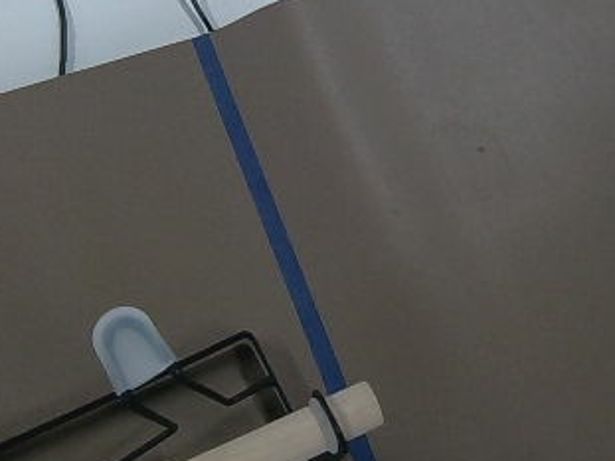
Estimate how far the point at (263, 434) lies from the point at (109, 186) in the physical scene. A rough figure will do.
0.25 metres

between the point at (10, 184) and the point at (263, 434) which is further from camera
the point at (10, 184)

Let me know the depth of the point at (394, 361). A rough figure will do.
0.45 metres

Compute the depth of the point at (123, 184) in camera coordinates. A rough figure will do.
0.48 metres

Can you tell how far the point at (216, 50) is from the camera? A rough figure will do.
0.50 metres

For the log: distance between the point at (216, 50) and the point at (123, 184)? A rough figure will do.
0.09 metres

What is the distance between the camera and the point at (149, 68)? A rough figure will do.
0.50 metres

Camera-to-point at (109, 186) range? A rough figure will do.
0.48 metres

